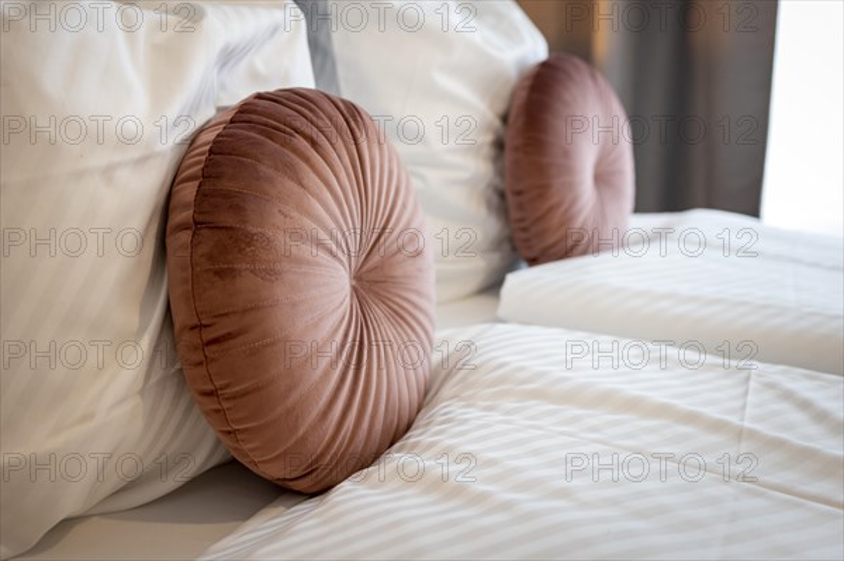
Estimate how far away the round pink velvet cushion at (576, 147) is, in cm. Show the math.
Opposite edges: (555, 54), (574, 257)
Real size ≈ 32.9 cm
Apparent size = sqrt((574 - 555)^2 + (257 - 54)^2) = 204 px
Focal length ≈ 830 px
Depth = focal length * real size / apparent size = 830 * 32.9 / 204 = 133.9 cm
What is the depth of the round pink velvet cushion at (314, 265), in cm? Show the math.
Opposite edges: (258, 93), (329, 489)
Real size ≈ 33.7 cm
Apparent size = sqrt((329 - 258)^2 + (489 - 93)^2) = 402 px
Depth = focal length * real size / apparent size = 830 * 33.7 / 402 = 69.6 cm
